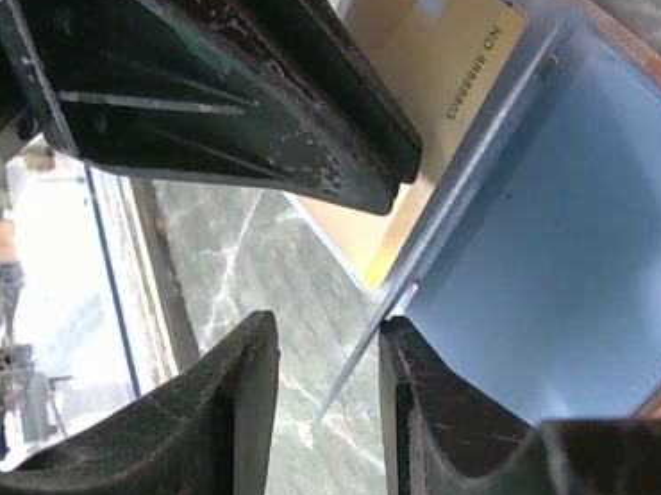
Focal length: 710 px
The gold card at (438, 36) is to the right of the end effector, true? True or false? True
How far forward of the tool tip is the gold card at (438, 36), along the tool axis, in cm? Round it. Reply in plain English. 6 centimetres in the pointing direction.
